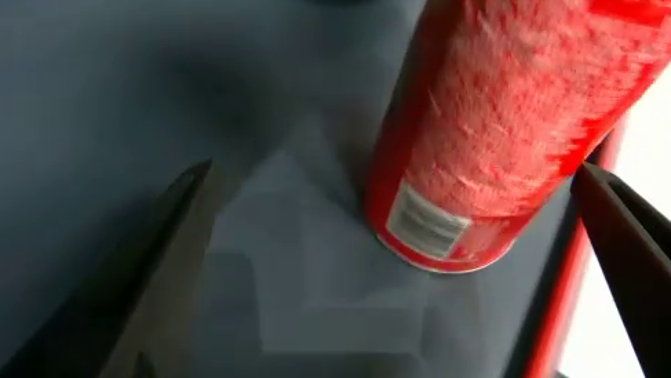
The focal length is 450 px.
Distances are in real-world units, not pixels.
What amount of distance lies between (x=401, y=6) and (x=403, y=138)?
0.447 feet

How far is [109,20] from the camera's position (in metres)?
0.196

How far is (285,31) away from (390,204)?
0.365 ft

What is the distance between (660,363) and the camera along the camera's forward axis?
0.081 meters

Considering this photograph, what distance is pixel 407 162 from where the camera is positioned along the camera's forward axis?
120 mm

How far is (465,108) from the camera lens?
97 mm

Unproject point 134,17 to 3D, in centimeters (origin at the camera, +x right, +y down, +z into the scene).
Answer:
(-8.4, -7.2, 19.8)

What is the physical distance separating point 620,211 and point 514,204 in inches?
0.99

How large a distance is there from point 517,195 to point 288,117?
0.101 metres

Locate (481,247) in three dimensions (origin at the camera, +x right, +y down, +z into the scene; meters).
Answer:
(0.044, 0.018, 0.134)

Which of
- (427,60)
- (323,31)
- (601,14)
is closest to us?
(601,14)

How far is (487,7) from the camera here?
0.268 ft

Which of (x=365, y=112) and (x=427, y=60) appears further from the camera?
(x=365, y=112)

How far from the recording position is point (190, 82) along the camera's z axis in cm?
18.5

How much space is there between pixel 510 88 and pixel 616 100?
21 mm

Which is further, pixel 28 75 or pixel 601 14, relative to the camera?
pixel 28 75

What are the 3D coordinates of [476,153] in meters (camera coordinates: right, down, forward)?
(0.033, -0.008, 0.103)

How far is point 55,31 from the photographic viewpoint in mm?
189

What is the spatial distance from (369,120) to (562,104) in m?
0.104

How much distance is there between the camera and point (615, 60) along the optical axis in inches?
3.04

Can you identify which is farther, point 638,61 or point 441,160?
point 441,160

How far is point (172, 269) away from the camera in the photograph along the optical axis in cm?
9.4

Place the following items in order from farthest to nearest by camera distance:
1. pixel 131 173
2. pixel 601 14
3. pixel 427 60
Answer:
1. pixel 131 173
2. pixel 427 60
3. pixel 601 14
